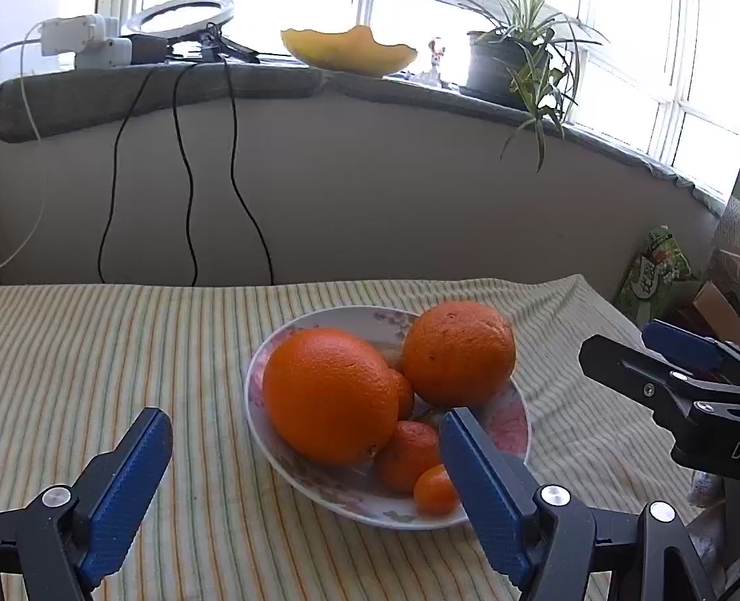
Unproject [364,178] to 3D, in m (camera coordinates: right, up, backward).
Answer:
(-0.004, 0.154, -0.505)

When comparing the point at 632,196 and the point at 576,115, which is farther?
the point at 576,115

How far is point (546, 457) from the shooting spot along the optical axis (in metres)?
0.251

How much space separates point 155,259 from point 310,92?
0.905 ft

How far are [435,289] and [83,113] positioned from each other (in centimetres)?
43.6

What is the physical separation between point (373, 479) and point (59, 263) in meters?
0.472

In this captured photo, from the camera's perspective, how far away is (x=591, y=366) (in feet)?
0.485

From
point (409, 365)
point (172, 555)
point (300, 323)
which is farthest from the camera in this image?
point (300, 323)

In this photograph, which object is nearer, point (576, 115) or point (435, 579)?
point (435, 579)

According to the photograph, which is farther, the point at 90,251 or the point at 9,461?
the point at 90,251

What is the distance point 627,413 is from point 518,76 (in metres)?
0.378

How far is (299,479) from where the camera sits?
0.576 feet

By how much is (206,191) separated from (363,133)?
0.660 feet

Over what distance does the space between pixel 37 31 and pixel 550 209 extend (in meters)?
0.829

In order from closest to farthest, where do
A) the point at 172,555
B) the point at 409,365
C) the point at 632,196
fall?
the point at 172,555 → the point at 409,365 → the point at 632,196

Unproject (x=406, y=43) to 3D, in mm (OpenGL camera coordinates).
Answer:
(56, 315, -434)

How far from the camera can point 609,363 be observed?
14.1cm

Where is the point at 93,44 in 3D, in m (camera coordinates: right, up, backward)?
(-0.301, 0.300, -0.322)

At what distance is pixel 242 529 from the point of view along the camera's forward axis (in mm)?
173

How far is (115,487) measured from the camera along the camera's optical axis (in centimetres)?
6.7

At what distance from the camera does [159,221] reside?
1.418 feet

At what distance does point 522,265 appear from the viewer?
673 millimetres

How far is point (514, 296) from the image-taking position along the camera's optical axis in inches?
16.70
